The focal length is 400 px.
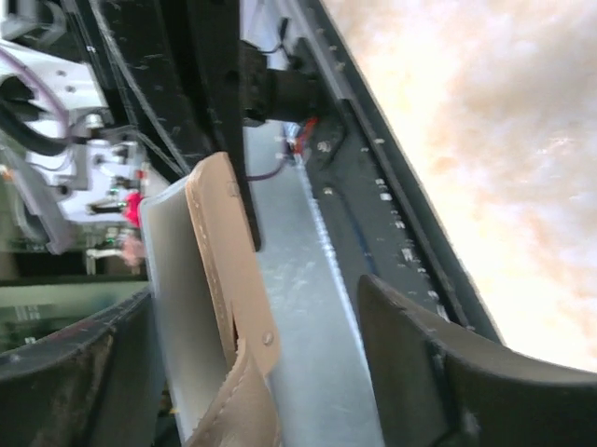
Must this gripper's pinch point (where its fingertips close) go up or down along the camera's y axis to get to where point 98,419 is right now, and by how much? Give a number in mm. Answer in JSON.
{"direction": "down", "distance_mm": 17}

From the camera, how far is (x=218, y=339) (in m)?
0.110

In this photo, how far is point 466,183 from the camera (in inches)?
12.49

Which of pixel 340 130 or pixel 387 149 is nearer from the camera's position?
pixel 387 149

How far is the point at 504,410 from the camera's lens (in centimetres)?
5.6

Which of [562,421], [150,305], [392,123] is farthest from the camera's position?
[392,123]

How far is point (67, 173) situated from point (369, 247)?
706mm

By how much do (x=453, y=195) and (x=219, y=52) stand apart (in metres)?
0.234

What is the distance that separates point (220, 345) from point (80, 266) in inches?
199.49

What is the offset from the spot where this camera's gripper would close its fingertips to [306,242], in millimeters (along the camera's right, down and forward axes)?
(22, 4, 400)

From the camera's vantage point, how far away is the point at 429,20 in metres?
0.353

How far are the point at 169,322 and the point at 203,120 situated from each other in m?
0.090

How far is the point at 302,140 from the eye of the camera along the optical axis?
55.2cm

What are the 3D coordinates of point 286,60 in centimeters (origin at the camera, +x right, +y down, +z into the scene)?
(-1.8, -24.1, 59.8)

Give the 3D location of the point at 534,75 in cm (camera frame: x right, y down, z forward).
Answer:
(15.3, -9.6, 26.8)

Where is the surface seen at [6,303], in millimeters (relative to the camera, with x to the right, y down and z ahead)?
(-3286, 898, 4335)

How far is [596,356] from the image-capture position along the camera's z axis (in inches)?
9.24

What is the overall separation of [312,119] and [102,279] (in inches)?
193.20

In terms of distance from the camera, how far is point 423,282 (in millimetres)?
356

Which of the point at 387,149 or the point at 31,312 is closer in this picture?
the point at 387,149

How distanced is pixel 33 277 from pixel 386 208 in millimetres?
5030

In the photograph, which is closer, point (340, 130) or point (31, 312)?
point (340, 130)

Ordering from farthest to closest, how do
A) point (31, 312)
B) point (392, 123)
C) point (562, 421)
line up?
point (31, 312) > point (392, 123) > point (562, 421)

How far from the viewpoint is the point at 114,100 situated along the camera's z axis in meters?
0.172

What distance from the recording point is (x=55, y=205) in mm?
776

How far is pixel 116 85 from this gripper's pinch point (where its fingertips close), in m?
0.100

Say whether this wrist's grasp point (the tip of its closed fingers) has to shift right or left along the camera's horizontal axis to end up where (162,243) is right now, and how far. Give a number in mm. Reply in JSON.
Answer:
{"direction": "left", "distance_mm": 31}
